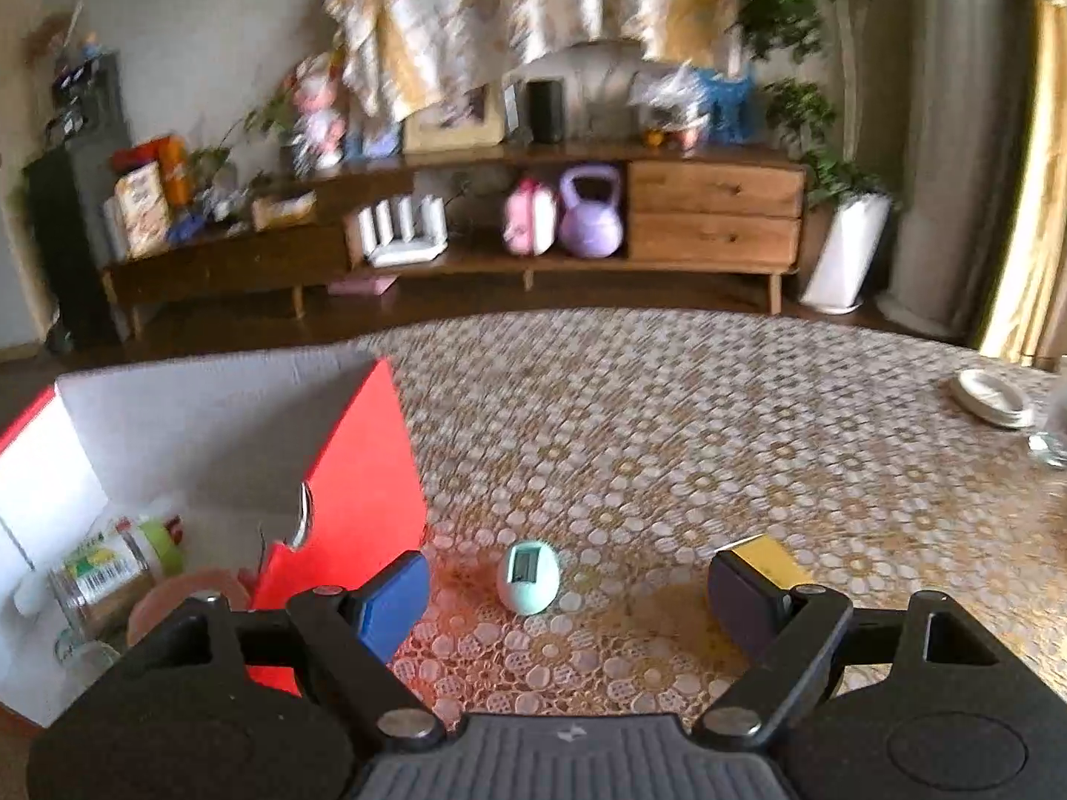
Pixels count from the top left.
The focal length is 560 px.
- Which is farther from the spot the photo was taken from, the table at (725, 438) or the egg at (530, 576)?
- The table
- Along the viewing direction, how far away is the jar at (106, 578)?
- About 20.2 centimetres
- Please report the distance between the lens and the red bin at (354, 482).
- About 21.4 centimetres
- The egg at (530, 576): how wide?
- About 3.0 centimetres
